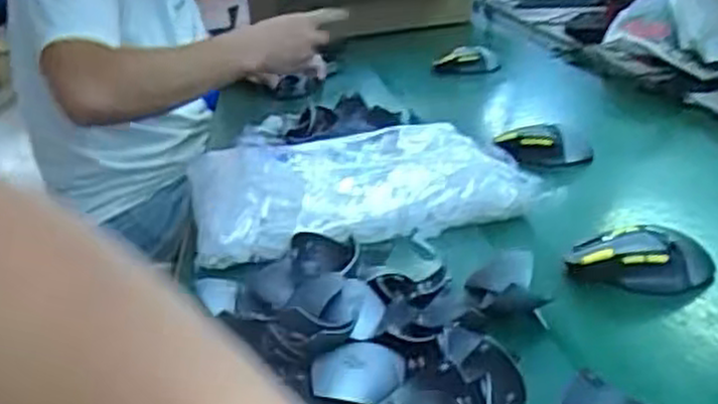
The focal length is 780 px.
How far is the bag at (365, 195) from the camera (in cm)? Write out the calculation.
Edges: (198, 233), (541, 180)
True size ≈ 36.9 cm
Size in pixels = √((541 - 198)² + (233 - 180)²) = 347 px
Distance from the camera = focal length · true size / size in pixels = 780 · 36.9 / 347 = 82.9 cm
